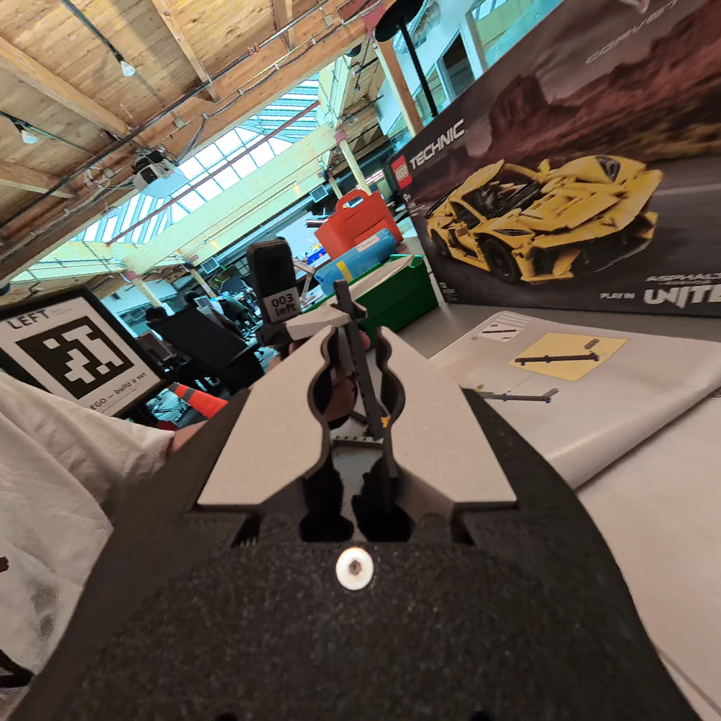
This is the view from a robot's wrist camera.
Seen from the camera, the surface at (224,51) lies at a depth of 3.77 m.
The camera sees the surface at (88,201) at a depth of 4.08 m.
The surface at (330,28) sits 4.01 m from the camera.
The surface at (585,341) appears at a camera distance of 0.30 m.
The estimated depth of the surface at (566,492) from the camera is 0.07 m.
